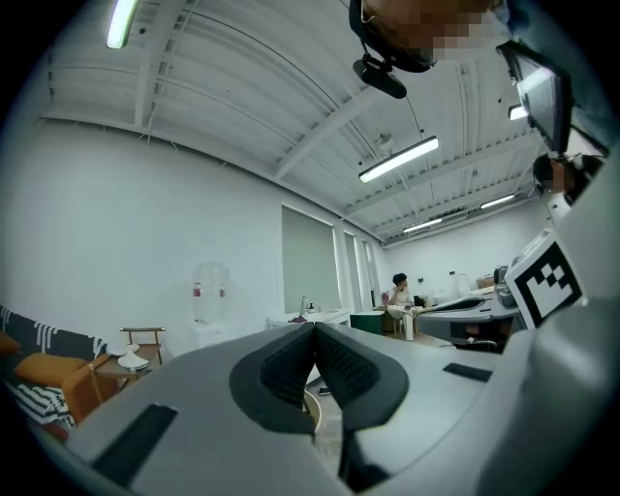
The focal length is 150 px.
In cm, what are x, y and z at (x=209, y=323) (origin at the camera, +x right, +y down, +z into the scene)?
(-77.5, 53.3, 88.1)

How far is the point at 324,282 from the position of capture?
8.675 feet

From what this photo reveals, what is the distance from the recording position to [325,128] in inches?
53.18

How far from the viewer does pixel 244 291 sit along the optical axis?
1.49 metres

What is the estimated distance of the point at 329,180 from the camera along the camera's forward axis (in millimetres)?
2479

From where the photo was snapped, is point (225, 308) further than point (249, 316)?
No

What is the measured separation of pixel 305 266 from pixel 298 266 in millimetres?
154

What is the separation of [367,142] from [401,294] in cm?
256.1

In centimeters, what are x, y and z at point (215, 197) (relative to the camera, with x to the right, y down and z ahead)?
(-118.1, -63.9, 149.1)

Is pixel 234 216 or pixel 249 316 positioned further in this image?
pixel 234 216

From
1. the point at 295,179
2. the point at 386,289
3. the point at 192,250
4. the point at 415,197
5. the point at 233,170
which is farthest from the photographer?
the point at 386,289

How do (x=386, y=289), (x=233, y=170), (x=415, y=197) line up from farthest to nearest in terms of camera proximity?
1. (x=386, y=289)
2. (x=415, y=197)
3. (x=233, y=170)

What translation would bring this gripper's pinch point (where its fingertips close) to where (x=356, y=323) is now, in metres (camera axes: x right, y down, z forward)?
(0.661, 1.104, 2.053)

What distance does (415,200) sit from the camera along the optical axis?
309.4cm

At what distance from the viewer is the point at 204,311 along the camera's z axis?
34.64 inches

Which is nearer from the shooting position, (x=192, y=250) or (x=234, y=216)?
(x=192, y=250)

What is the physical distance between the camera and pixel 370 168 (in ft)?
6.01

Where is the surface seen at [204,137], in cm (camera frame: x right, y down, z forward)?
(-139.2, -144.2, 131.6)

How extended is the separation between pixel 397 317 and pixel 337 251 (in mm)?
1831

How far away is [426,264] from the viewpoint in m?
4.27

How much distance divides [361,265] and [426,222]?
2.54 metres

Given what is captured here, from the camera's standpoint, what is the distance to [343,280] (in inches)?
121.18

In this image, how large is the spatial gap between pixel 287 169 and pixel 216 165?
0.97 m

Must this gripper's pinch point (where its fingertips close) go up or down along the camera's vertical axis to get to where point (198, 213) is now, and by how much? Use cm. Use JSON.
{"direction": "up", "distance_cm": 45.5}

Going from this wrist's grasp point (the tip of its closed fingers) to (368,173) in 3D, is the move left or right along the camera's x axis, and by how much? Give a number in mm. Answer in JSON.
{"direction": "right", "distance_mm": 748}

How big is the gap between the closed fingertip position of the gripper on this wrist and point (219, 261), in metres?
1.62

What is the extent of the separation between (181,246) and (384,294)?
15.664 ft
